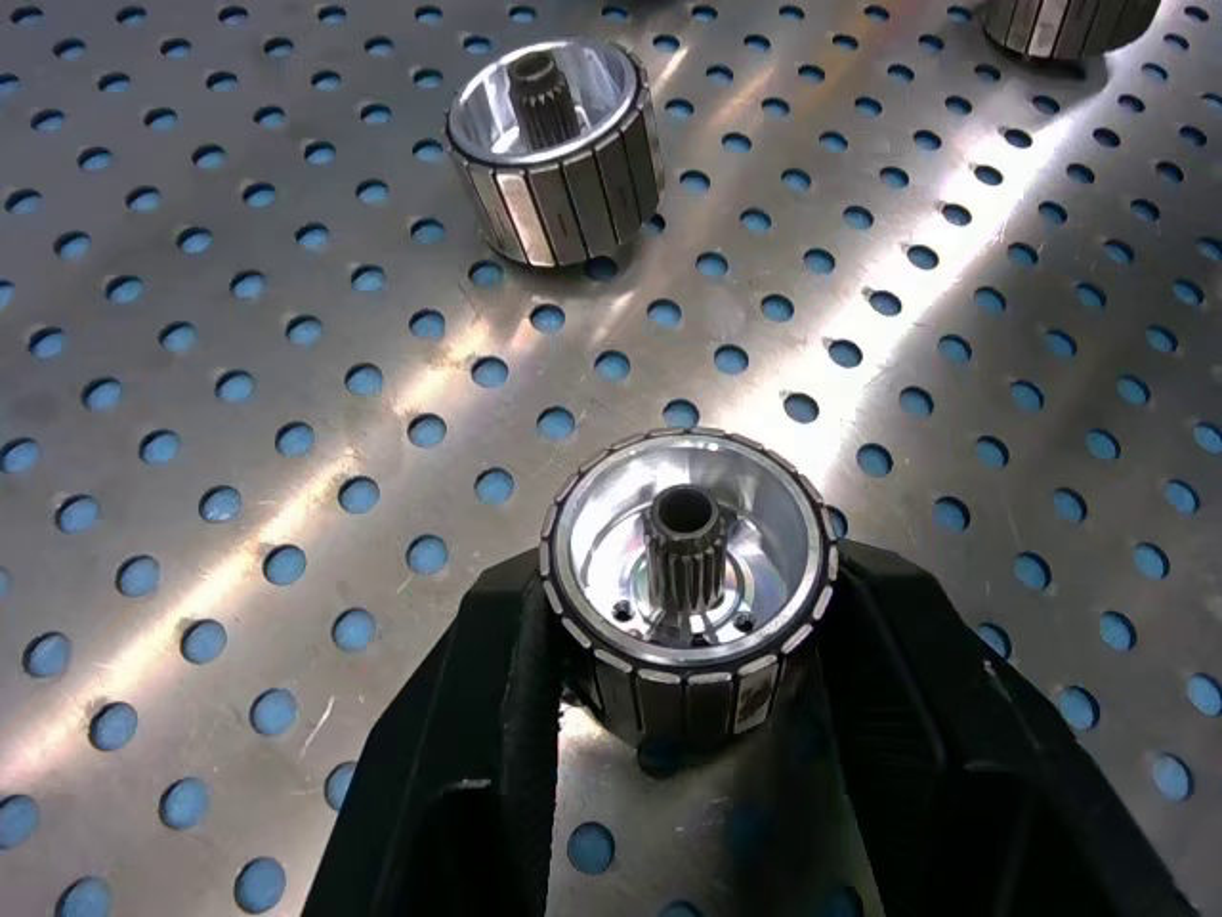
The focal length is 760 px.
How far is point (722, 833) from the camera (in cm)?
10.1
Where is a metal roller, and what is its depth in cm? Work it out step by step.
Location: (548, 128)
Edges: (536, 45), (572, 262)
Apparent size = √((572 - 536)² + (262 - 45)²) = 220 px
Real size ≈ 3.9 cm
Distance = focal length · real size / apparent size = 760 · 3.9 / 220 = 13.5 cm
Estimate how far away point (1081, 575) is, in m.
0.121
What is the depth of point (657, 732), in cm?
9.8
